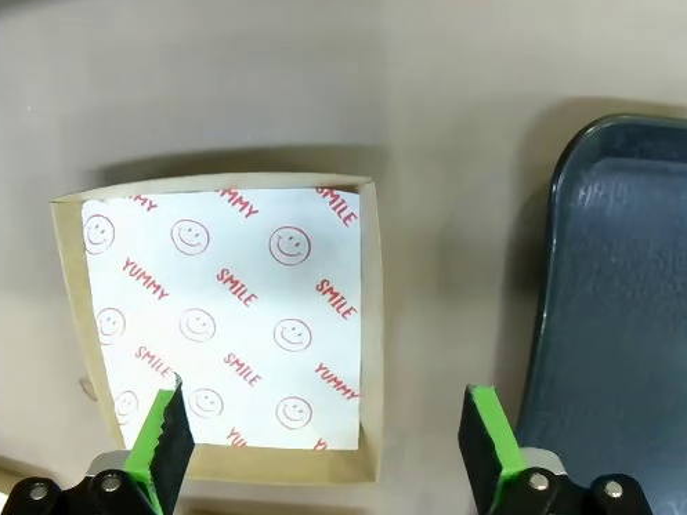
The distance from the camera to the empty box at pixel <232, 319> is twenty-two centimetres.
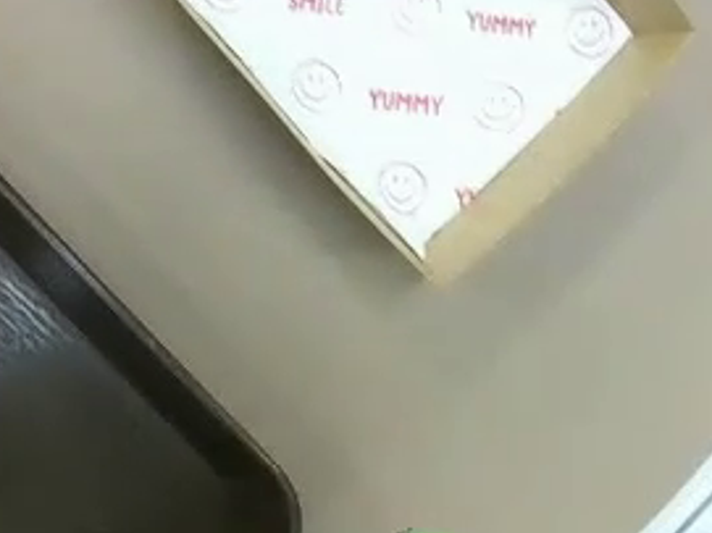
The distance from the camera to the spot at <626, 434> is thirty-six centimetres.
